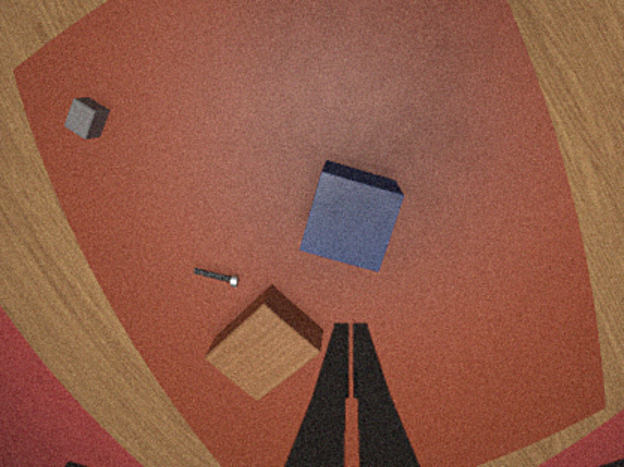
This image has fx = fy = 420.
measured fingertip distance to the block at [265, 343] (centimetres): 17.6
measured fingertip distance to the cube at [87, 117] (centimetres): 26.4
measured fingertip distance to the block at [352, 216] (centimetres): 11.9
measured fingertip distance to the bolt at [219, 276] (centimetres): 20.2
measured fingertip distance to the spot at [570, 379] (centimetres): 33.2
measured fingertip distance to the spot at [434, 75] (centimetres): 21.1
